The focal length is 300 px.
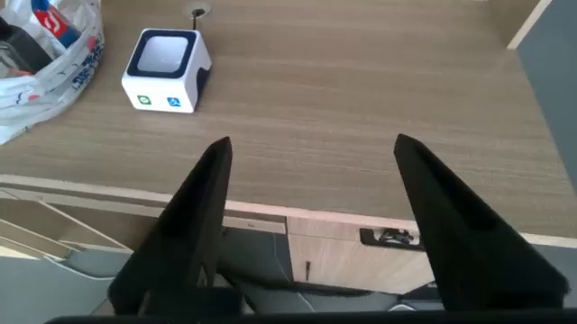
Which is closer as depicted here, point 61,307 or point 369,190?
point 369,190

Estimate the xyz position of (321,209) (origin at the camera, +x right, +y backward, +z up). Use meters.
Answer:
(0.043, -0.369, -0.060)

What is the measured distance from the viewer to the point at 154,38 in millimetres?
443

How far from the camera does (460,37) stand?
0.548 meters

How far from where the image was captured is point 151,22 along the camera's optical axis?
0.564m

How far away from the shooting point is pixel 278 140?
422mm

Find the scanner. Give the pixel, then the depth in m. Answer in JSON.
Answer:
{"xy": [166, 69], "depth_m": 0.419}

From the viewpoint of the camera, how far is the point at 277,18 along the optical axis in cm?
57.5

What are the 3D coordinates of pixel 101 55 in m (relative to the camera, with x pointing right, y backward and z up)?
(-0.330, -0.520, 0.189)

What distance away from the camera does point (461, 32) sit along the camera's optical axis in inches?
21.86

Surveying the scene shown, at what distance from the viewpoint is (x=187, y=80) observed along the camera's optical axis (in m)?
0.419

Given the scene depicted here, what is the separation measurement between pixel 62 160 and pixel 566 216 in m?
0.669

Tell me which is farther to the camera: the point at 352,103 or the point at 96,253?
the point at 96,253

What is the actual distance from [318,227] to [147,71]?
331 millimetres

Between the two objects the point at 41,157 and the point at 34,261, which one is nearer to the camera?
the point at 41,157

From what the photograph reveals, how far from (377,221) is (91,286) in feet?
3.275

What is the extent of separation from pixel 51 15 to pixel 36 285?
0.931 metres

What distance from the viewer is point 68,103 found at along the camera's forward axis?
45.8 centimetres
